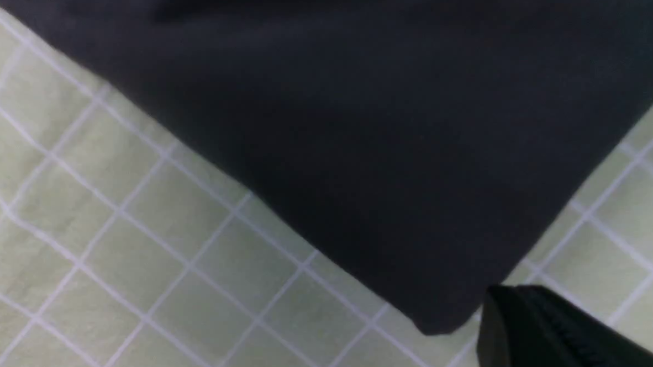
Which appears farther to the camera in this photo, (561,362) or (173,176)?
(173,176)

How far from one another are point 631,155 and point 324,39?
0.173m

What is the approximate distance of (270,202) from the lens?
27.2 centimetres

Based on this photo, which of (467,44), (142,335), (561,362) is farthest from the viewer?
(142,335)

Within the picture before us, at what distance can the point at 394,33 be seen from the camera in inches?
10.15

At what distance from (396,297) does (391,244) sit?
29 mm

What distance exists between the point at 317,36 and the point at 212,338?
0.574ft

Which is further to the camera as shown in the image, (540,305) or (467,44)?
(467,44)

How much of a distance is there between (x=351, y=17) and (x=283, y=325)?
0.170 metres

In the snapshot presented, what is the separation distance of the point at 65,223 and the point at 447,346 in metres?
0.222

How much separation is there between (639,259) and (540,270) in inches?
2.07

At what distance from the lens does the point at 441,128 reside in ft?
0.852

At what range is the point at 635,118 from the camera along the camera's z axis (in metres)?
0.254

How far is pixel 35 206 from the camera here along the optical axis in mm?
282

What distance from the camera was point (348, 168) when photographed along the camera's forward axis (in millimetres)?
265

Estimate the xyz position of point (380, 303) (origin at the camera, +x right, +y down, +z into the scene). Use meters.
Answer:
(0.030, 0.066, 0.275)

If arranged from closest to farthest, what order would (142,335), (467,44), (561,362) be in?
1. (561,362)
2. (467,44)
3. (142,335)

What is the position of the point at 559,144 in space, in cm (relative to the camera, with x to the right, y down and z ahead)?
(11.9, -2.0, 25.7)

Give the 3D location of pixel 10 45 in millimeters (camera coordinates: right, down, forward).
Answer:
(-172, -75, 279)

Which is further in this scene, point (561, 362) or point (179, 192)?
point (179, 192)

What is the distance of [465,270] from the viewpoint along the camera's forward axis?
0.268m

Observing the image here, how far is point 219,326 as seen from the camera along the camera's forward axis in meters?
0.281

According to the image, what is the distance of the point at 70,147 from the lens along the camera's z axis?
279 millimetres
